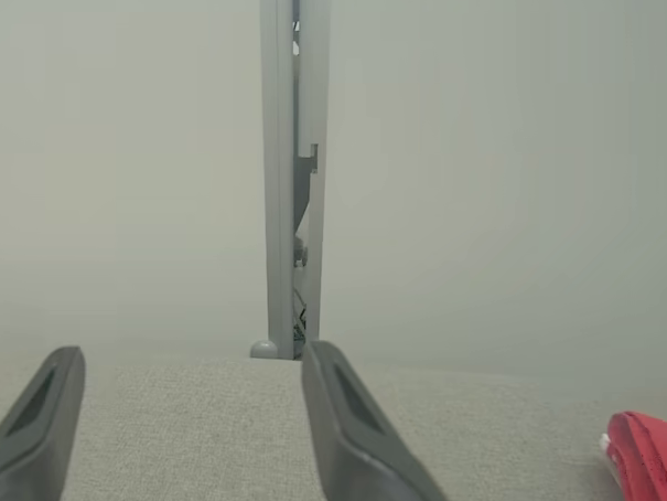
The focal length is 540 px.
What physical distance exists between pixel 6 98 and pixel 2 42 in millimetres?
66

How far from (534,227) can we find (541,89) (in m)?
0.15

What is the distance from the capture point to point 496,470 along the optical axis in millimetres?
326

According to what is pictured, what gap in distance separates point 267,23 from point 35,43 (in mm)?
282

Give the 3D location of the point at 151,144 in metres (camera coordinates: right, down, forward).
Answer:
(-0.224, -0.135, 0.663)

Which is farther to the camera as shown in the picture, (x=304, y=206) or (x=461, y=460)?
(x=304, y=206)

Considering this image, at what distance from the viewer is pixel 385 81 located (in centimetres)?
64.7

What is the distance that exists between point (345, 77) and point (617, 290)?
390 millimetres

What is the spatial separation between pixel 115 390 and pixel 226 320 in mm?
360

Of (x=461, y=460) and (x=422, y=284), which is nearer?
(x=461, y=460)

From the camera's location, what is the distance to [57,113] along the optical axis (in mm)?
647

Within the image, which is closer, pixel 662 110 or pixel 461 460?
pixel 461 460

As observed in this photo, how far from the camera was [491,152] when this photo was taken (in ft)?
2.19

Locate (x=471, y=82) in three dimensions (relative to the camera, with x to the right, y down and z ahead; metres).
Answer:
(0.136, -0.174, 0.646)

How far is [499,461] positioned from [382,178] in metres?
0.40

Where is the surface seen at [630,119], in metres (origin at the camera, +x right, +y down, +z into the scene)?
(0.288, -0.128, 0.652)

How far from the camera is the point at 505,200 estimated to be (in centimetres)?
68.2

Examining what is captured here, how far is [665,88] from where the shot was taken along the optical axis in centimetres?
64.2

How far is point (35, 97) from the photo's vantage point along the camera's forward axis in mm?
642

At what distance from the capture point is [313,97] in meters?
0.66

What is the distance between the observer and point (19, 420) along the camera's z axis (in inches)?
2.94
